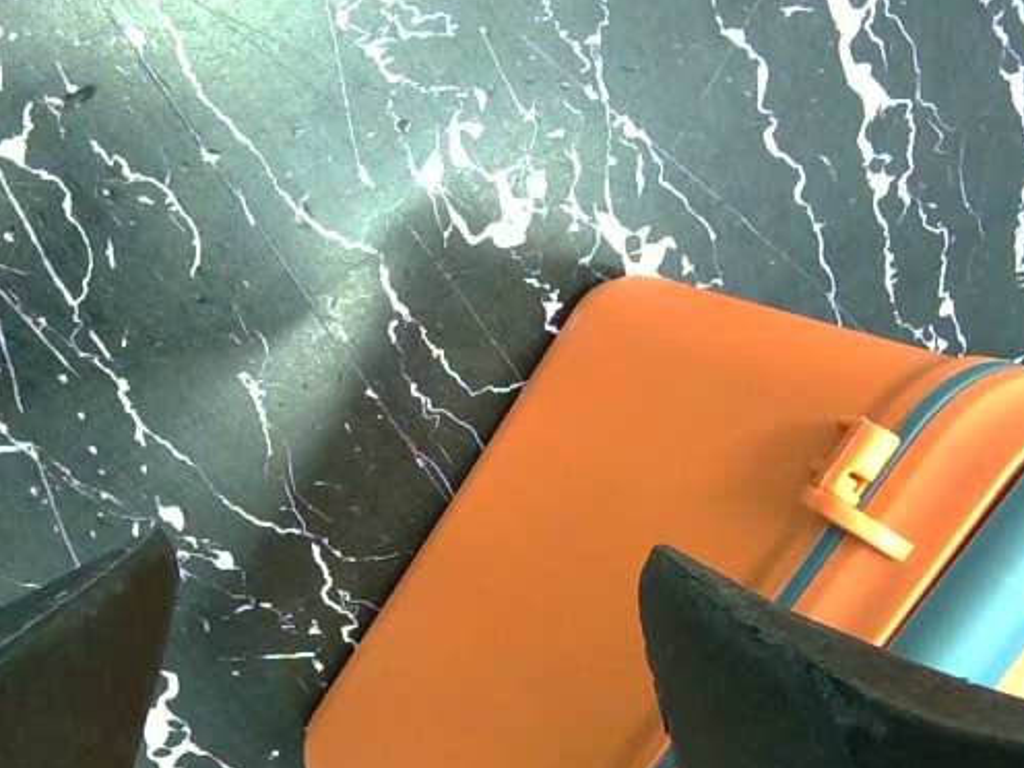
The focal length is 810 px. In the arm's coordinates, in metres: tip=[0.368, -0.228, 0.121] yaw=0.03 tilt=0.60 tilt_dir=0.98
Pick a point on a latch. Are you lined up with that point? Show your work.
Latch: pixel (866, 451)
Where the gripper would land if it went straight down: (280, 390)
Offset right in the image ≈ 0.083 m
Offset up in the image ≈ 0.018 m (measured in the arm's xy plane; from this camera angle, the point appears below the landing spot)
Image right, in the arm's axes = (cos(yaw), sin(yaw)) = (cos(0.03), sin(0.03)) = (1.000, 0.030)
Image up, in the arm's axes = (-sin(yaw), cos(yaw)) = (-0.030, 1.000)
Move = offset right * image right + offset up * image up = 0.083 * (1.000, 0.030) + 0.018 * (-0.030, 1.000) = (0.082, 0.020) m
Goal = tip + move = (0.368, -0.228) + (0.082, 0.020) = (0.450, -0.208) m
Length of the move = sqrt(0.082^2 + 0.020^2) = 0.084 m
Lined up (within 0.02 m)? 0.084 >= 0.02, so no
